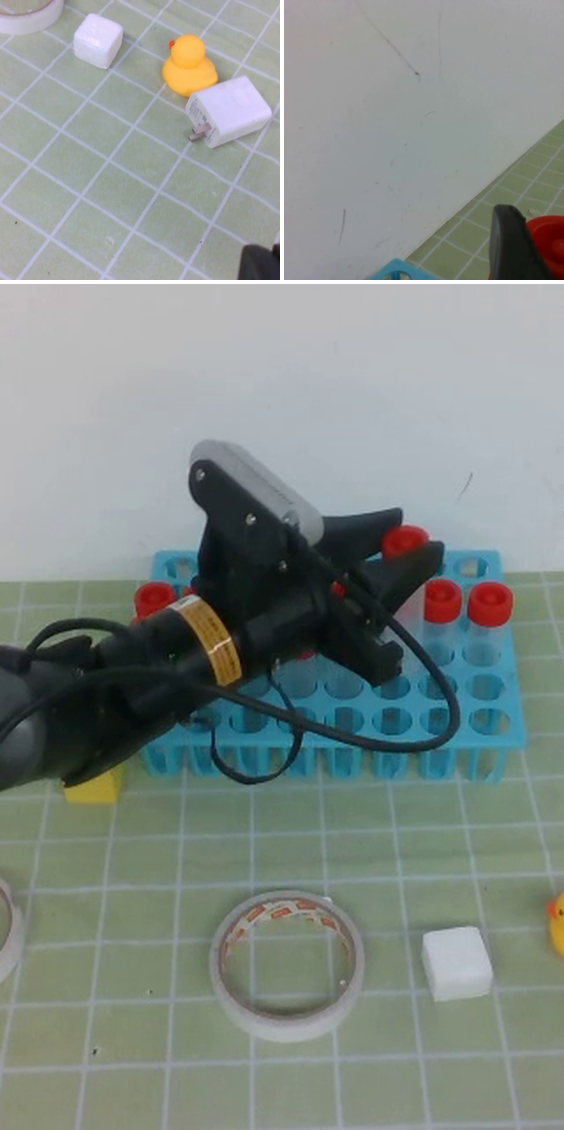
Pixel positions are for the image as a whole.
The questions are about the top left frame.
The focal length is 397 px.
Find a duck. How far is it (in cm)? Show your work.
Position in the image: (189, 65)
Edge pixels: (163, 76), (205, 57)
Apparent size = sqrt((205 - 163)^2 + (76 - 57)^2) = 46 px
Real size: about 4.1 cm
Distance from the camera = focal length * real size / apparent size = 397 * 4.1 / 46 = 35.4 cm
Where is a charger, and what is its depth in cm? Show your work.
Position in the image: (229, 111)
Edge pixels: (214, 85), (235, 138)
Apparent size = sqrt((235 - 214)^2 + (138 - 85)^2) = 57 px
Real size: about 5.0 cm
Distance from the camera = focal length * real size / apparent size = 397 * 5.0 / 57 = 34.8 cm
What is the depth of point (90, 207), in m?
0.321
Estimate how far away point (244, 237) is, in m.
0.321
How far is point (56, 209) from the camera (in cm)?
31.8
